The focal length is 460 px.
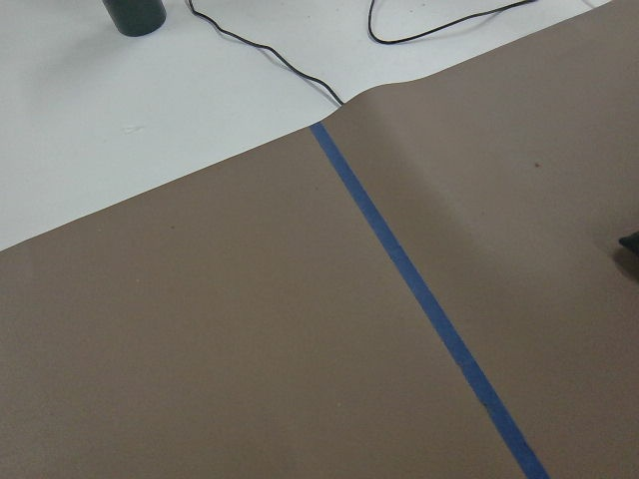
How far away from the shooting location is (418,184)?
12.93 inches

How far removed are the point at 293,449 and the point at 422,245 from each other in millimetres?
147

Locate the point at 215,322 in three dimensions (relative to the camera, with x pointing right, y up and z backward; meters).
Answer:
(-0.066, -0.051, -0.295)

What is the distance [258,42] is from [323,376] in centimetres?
47.8

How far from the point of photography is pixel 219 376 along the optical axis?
0.908 feet

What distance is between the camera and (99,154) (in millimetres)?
524

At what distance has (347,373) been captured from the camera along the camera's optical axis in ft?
0.88

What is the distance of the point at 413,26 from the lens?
58.4cm

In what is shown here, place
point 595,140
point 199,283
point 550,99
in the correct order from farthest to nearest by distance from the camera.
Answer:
1. point 550,99
2. point 595,140
3. point 199,283

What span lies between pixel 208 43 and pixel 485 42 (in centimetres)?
34.9

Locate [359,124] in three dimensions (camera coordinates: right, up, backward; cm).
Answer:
(3.1, 9.2, -36.3)

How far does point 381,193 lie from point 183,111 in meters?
0.32

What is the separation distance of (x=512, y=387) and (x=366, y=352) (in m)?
0.08

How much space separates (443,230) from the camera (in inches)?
12.12

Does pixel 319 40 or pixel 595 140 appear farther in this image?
pixel 319 40

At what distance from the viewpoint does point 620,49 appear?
1.227ft

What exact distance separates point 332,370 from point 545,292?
5.32 inches

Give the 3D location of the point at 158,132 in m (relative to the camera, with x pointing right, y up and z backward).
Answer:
(-0.186, 0.127, -0.534)

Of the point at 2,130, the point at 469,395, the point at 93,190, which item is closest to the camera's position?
the point at 469,395

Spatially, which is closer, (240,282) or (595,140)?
(240,282)

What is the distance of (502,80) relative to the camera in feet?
1.22

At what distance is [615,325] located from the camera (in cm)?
26.3

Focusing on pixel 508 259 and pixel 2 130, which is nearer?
pixel 508 259
